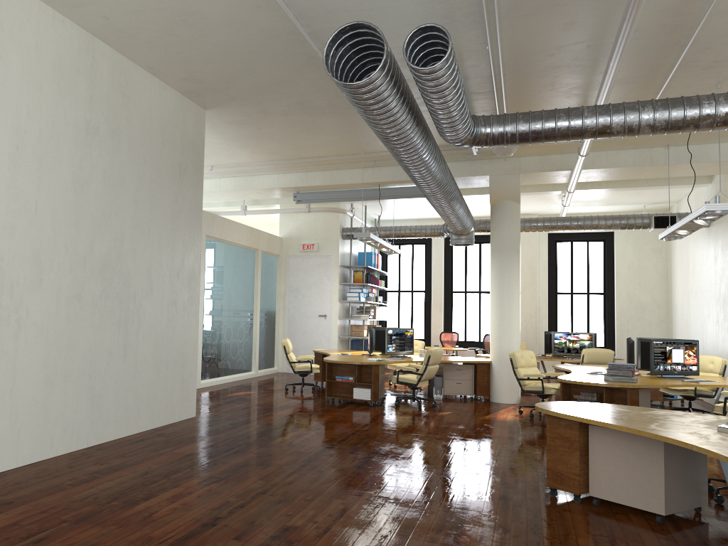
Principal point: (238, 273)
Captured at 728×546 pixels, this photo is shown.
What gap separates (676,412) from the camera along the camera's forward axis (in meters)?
5.40

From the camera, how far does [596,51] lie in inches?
270

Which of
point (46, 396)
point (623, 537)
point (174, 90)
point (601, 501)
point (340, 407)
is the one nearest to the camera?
point (623, 537)

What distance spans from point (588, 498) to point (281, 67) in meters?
5.48

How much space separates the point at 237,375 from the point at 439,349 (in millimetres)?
5043

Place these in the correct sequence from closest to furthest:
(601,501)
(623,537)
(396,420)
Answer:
(623,537), (601,501), (396,420)

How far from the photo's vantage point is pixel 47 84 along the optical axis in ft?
20.3

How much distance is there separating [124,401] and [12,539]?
337 centimetres

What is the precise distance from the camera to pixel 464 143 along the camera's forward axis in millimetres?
6834

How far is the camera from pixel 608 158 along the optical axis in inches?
424

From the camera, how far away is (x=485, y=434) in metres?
8.25

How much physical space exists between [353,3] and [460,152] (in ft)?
19.4

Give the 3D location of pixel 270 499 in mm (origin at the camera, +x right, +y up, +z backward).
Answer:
(260, -1811, -5041)

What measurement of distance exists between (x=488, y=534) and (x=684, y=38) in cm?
554

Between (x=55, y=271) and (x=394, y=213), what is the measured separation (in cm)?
1326

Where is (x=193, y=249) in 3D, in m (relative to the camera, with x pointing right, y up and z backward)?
(-0.64, 0.34, -8.90)

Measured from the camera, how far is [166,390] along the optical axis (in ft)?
27.0

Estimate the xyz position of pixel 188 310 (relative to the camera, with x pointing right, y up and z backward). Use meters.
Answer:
(-0.70, -0.52, -8.77)

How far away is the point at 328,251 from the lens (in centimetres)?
1603

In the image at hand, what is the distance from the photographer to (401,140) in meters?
6.60

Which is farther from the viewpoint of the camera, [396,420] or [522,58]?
[396,420]

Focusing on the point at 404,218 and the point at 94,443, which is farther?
the point at 404,218
